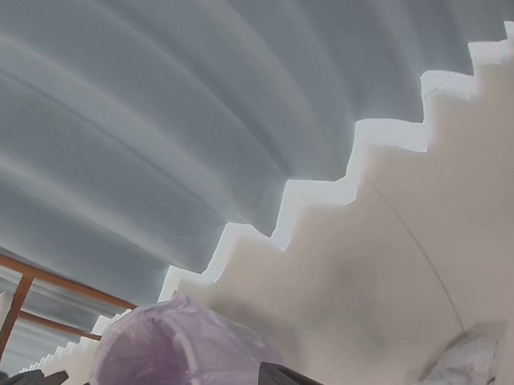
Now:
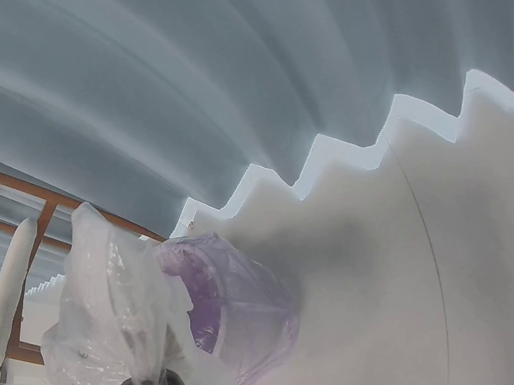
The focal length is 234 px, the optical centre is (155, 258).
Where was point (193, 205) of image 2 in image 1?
[176, 274]
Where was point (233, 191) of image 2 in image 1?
[212, 253]
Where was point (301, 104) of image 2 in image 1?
[265, 152]
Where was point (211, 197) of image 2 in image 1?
[191, 263]
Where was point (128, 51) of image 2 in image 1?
[92, 123]
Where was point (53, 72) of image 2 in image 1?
[22, 145]
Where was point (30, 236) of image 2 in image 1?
[3, 310]
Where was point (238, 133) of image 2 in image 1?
[210, 195]
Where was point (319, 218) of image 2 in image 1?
[305, 266]
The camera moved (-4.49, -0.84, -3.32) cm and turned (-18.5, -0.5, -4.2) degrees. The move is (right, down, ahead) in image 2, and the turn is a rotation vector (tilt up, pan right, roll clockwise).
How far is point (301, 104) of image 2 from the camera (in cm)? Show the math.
Match in image 1: (265, 152)
Lens distortion: too large to triangulate
Depth ~ 33.9 cm
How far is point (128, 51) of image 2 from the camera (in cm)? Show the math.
Match in image 1: (92, 123)
Lens distortion: too large to triangulate
Depth ~ 32.6 cm
